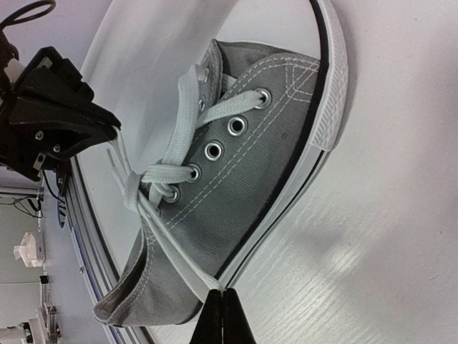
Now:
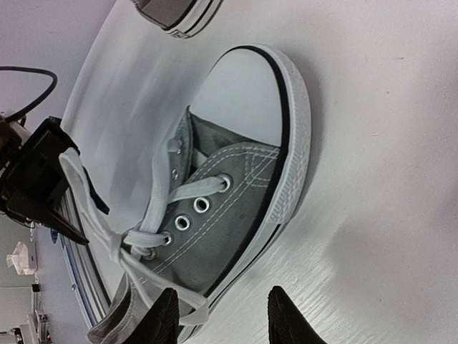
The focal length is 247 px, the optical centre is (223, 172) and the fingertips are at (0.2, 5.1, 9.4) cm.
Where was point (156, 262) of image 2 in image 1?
[179, 207]
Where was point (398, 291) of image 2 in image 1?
out of view
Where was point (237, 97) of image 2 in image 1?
[269, 15]
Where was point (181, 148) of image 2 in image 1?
[209, 76]
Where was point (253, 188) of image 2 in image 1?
[295, 102]
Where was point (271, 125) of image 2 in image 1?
[309, 36]
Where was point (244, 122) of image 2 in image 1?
[280, 36]
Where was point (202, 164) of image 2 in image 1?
[235, 83]
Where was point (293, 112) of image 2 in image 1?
[329, 28]
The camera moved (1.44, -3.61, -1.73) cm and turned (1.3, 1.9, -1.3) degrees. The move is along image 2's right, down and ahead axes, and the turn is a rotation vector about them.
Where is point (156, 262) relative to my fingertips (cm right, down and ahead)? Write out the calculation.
Match in image 1: (179, 207)
Lens distortion: too large to triangulate
Depth by eye ≈ 14.3 cm
Right of the camera ≈ -4.2 cm
Down from the camera ≈ 5.6 cm
From the fingertips = (right, down, depth) − fingertips = (-4.2, 5.6, 14.3) − (0.2, 5.1, 9.4) = (-4.4, 0.5, 4.9) cm
Between the fingers? no
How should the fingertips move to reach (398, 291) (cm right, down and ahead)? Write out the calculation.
Match in image 1: out of view, so can't triangulate
Depth by eye ≈ 9.6 cm
Right of the camera ≈ 9.0 cm
Down from the camera ≈ 6.1 cm
From the fingertips = (right, down, depth) − fingertips = (9.0, 6.1, 9.6) − (0.2, 5.1, 9.4) = (8.8, 1.0, 0.2) cm
Between the fingers? no
